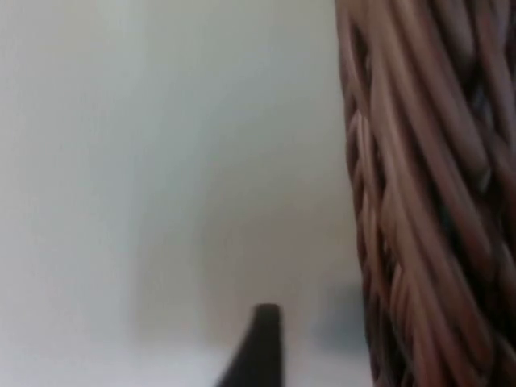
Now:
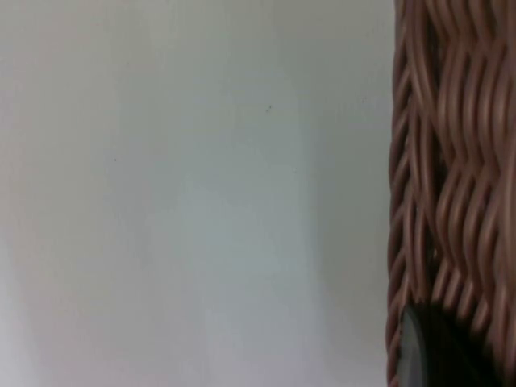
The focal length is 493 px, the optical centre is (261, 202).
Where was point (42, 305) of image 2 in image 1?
out of view
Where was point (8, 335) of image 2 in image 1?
out of view
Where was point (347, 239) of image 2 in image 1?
out of view
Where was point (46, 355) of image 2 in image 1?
out of view
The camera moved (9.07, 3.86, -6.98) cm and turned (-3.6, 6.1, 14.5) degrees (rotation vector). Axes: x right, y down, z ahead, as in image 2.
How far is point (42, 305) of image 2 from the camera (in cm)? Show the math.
Same point in image 1: out of view, so can't triangulate
Estimated depth ≈ 21.1 cm
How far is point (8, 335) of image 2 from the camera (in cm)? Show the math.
Same point in image 1: out of view, so can't triangulate
Estimated depth ≈ 20.6 cm
